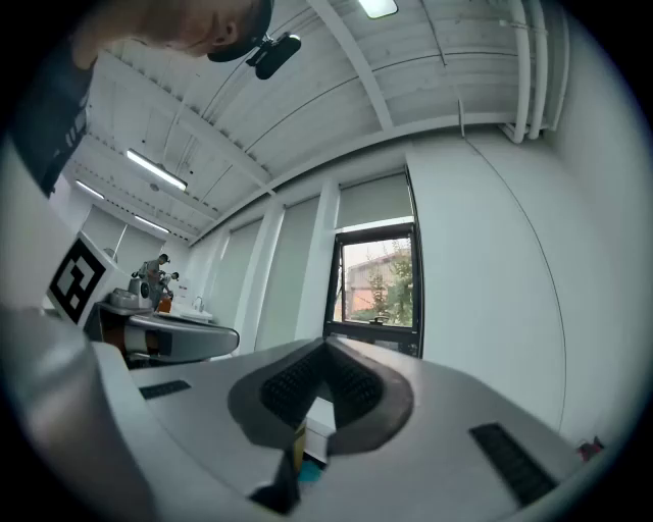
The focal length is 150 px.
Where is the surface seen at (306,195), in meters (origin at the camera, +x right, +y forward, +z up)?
(-0.282, 1.883, 0.877)

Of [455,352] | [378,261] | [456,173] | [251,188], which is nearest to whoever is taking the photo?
[455,352]

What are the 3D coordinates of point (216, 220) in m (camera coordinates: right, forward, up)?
(-2.535, 2.981, 0.959)

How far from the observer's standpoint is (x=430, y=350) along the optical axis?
0.615 metres

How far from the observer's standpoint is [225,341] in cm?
12.5

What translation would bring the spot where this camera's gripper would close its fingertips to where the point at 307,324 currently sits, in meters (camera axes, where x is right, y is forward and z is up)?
(-0.145, 0.967, -0.401)

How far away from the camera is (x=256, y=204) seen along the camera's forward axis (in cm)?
236.0

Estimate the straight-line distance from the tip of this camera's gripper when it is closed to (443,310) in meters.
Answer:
0.819

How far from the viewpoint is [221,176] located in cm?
197.7

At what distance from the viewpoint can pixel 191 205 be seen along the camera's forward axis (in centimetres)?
249.3

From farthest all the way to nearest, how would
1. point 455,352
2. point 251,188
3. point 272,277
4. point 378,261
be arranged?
point 251,188, point 272,277, point 378,261, point 455,352

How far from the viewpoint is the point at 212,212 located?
288.2cm

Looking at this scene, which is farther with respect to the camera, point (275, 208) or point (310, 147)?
point (275, 208)

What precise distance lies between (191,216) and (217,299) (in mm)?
2576

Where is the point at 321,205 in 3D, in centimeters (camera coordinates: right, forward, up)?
(-6.2, 141.4, 55.0)

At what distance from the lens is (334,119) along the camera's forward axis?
1187 mm

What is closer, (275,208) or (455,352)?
(455,352)

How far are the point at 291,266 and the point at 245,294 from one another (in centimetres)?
64.1

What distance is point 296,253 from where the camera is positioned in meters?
1.688

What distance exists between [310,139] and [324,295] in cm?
165.4

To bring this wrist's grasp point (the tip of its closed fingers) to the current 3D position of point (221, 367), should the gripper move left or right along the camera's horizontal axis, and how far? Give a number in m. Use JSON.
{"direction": "left", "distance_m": 0.041}

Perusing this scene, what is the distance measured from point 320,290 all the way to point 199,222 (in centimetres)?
430.6

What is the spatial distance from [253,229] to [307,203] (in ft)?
3.853

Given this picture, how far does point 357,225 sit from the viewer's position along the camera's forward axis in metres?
1.376

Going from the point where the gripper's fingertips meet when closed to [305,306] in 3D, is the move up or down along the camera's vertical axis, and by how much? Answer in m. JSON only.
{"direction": "down", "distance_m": 0.270}

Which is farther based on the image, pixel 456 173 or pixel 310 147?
pixel 310 147

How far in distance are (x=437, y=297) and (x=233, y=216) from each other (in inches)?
137.84
